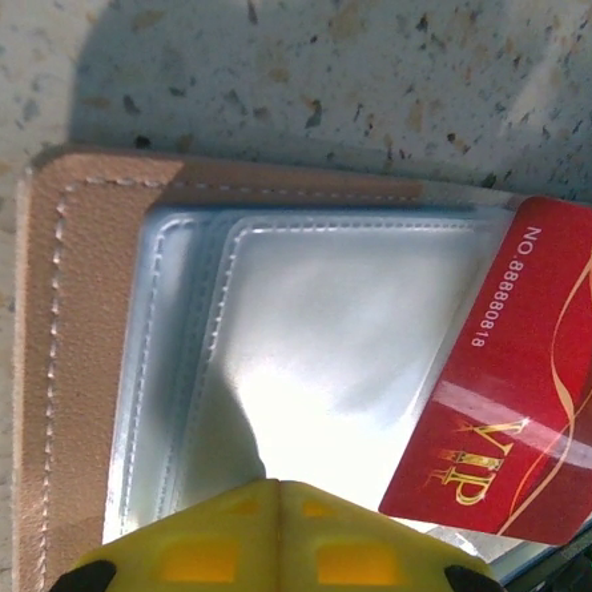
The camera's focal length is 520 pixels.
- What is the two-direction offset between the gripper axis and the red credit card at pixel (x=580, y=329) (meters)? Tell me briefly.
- It's 0.06 m right and 0.02 m up.
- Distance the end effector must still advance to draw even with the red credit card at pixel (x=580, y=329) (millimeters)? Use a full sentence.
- The remaining forward travel before the fingers are even with the red credit card at pixel (x=580, y=329) is 28 mm.
